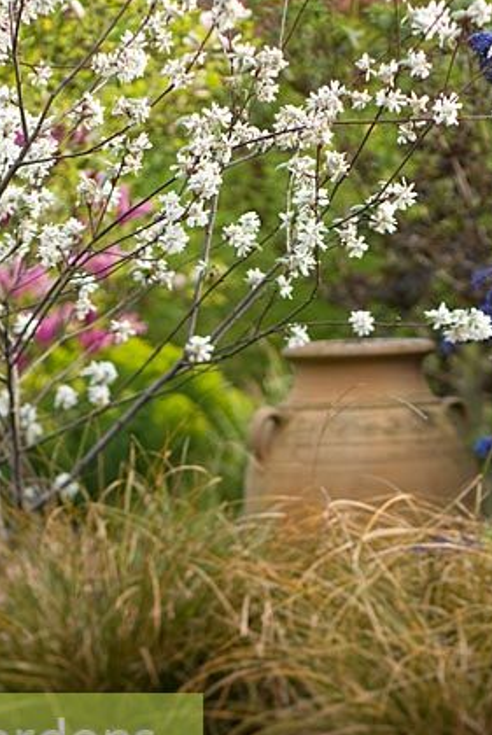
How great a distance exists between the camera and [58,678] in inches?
151

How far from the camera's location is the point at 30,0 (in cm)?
340

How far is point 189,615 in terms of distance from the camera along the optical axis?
3.90 meters

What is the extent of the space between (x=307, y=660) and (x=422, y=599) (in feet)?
1.00

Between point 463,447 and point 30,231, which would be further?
point 463,447

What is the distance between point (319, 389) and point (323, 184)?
1.48 metres

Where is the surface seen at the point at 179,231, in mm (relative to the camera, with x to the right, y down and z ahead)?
(-135, -276, 3554)

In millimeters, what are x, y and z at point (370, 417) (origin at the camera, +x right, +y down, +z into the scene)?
(354, 142, 4954)

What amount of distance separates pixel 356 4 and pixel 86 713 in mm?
2988

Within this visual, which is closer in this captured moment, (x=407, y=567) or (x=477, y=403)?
(x=407, y=567)

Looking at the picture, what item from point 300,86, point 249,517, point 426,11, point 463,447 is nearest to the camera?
point 426,11

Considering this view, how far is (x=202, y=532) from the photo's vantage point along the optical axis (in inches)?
162

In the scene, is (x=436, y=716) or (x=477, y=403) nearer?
(x=436, y=716)

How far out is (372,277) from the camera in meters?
6.96

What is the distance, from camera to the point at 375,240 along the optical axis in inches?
275

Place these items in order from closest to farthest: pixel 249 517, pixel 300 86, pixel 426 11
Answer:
1. pixel 426 11
2. pixel 249 517
3. pixel 300 86

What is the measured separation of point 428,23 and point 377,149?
3.29 meters

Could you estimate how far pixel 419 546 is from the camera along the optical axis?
3.86 m

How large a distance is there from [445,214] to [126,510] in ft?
8.71

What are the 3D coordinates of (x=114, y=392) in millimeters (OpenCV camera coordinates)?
(-472, 92, 6257)

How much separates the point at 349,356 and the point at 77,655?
5.01 ft

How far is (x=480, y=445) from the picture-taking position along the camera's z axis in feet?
16.5

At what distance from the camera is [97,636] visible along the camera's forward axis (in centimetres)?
384
